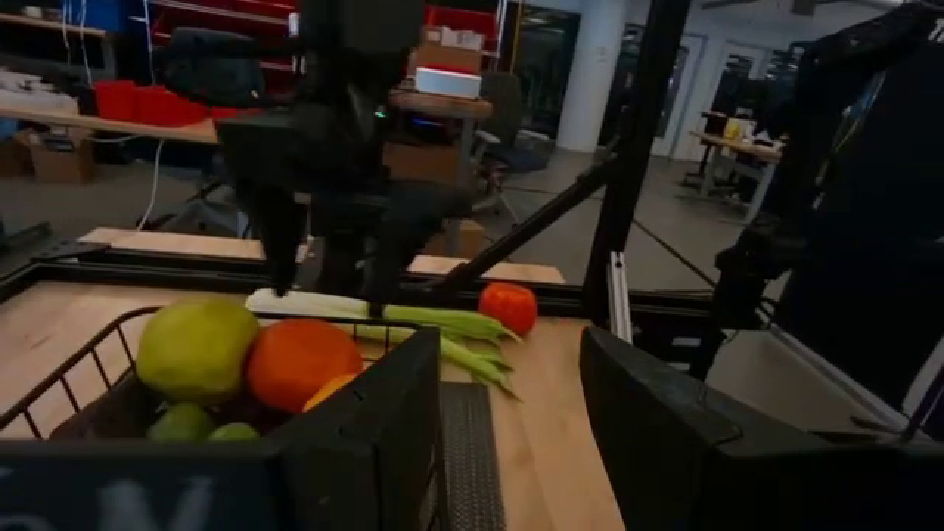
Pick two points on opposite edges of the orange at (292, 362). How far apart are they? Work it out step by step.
True size ≈ 6.9 cm
Edges: (250, 391), (341, 329)
Size in pixels = √((341 - 250)² + (391 - 329)²) = 110 px
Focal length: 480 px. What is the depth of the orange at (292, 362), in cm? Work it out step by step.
Distance = focal length × true size / size in pixels = 480 × 6.9 / 110 = 30.1 cm
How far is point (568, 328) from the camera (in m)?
0.67
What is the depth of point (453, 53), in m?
2.71
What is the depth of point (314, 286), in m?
0.64
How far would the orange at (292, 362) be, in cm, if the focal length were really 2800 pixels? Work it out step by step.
Distance = focal length × true size / size in pixels = 2800 × 6.9 / 110 = 175.6 cm
